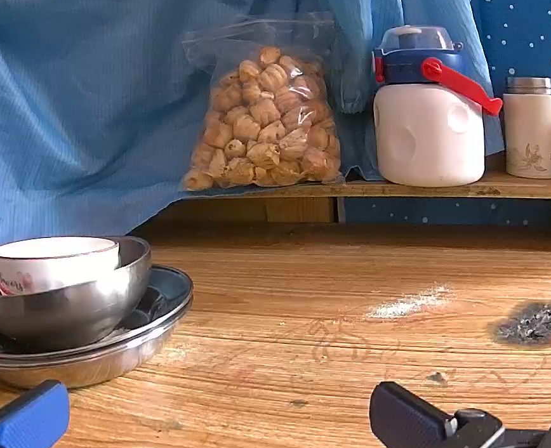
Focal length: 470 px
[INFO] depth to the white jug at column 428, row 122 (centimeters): 40.7
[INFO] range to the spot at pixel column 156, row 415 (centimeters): 21.2
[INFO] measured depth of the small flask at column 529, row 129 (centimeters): 43.4
